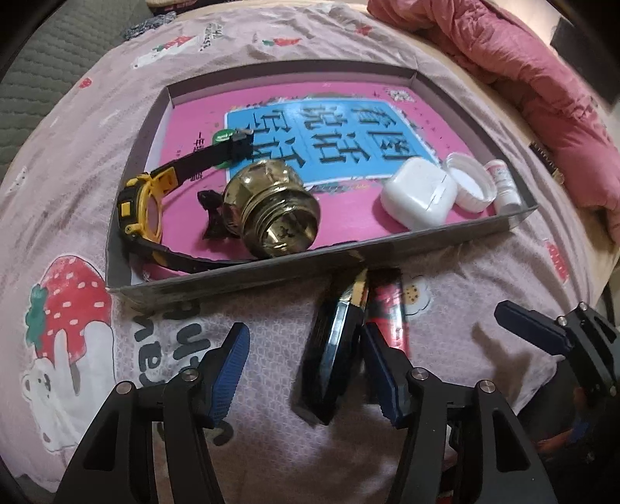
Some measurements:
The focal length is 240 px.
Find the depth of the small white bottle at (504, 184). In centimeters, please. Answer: Its depth is about 13.2 centimeters.
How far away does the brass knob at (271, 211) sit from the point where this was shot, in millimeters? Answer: Approximately 90 millimeters.
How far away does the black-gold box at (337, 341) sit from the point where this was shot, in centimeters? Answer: The depth is 10.9 centimeters.
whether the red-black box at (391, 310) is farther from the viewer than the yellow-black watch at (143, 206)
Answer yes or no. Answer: Yes.
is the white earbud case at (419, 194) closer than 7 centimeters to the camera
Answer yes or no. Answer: No.
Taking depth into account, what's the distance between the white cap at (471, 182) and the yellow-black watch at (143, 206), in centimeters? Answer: Just about 22.2 centimeters.
